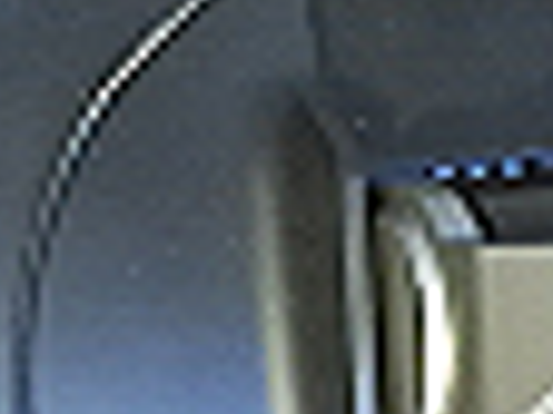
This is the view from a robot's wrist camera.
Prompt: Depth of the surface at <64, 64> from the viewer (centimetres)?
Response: Around 40 cm

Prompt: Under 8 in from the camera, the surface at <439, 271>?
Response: Nope

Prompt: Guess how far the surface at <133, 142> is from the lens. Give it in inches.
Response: Around 16 in

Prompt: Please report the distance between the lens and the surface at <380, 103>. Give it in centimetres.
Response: Around 46 cm

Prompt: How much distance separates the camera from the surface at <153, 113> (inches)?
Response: Around 16 in

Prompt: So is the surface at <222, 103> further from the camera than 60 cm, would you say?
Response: Nope

